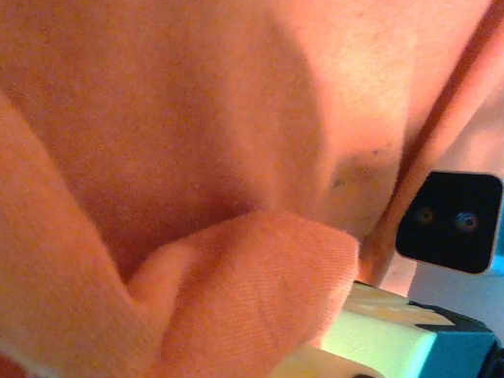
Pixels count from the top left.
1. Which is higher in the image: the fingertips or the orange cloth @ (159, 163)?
the orange cloth @ (159, 163)
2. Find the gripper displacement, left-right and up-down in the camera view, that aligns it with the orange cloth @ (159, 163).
0.013m to the left and 0.042m up
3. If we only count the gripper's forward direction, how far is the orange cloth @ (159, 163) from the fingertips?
~0.010m
